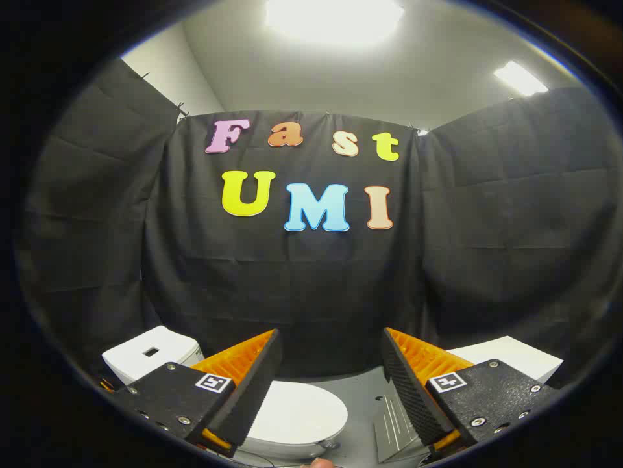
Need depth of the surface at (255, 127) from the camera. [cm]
136.0 cm.
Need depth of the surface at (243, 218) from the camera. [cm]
117.3 cm.
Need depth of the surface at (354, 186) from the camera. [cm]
127.6 cm.
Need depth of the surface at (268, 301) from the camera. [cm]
108.3 cm.
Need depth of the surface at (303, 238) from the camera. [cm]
117.1 cm.
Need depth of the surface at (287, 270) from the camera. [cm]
112.4 cm.
